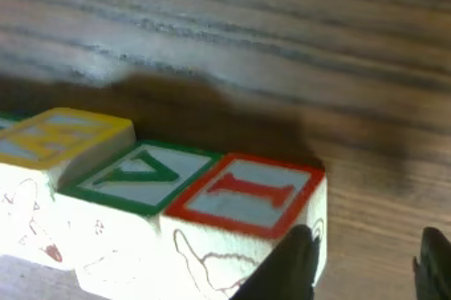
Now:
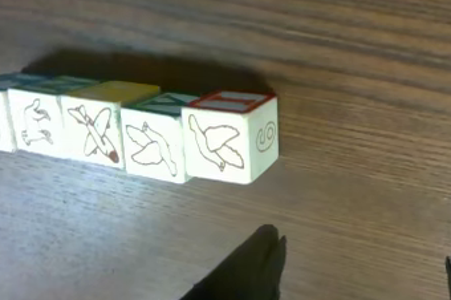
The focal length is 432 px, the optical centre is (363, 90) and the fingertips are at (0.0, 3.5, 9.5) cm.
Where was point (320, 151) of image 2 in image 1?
[397, 251]
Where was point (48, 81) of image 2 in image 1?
out of view
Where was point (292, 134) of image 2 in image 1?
[351, 223]
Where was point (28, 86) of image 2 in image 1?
out of view
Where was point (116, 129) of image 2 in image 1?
[51, 213]
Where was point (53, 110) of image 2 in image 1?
out of view
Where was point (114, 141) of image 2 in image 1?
[51, 232]
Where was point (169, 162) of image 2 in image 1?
[146, 285]
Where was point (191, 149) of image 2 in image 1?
[182, 277]
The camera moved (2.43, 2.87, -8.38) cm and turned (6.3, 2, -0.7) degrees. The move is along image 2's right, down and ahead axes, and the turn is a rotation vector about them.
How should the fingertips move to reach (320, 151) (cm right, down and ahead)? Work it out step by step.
Same point in image 1: (397, 251)
Lens distortion: small
Corrected for the turn = (397, 251) rotated by (-6.3, -2, 0.7) degrees = (381, 308)
Shift in y = 308 - 151 = 157 px
Pixels from centre = 308 - 90 = 218 px
Depth = (focal length · move down - pixels from centre · move ahead) / shift = (432 · 2.87 - 218 · (-8.38)) / 157 = (1239.84 - (-1826.84)) / 157 = 3066.68 / 157 = 19.5 cm
Right of the camera = (x - centre x) · depth / focal length = (320 - 363) · 19.5 / 432 = -1.9 cm
Down from the camera = (y - centre y) · depth / focal length = (151 - 90) · 19.5 / 432 = 2.8 cm
Offset = (right, down, depth) - fingertips = (-1.9, 2.8, 19.5) - (0.0, 3.5, 9.5) = (-1.9, -0.7, 10.0) cm
Would closing now pinch that exact spot? no
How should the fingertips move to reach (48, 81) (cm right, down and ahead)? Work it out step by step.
Same point in image 1: out of view, so can't triangulate
Depth by eye ≈ 20.5 cm
Right of the camera ≈ -15.2 cm
Down from the camera ≈ -0.4 cm
Offset = (right, down, depth) - fingertips = (-15.2, -0.4, 20.5) - (0.0, 3.5, 9.5) = (-15.2, -3.9, 11.0) cm
Would closing now pinch that exact spot? no
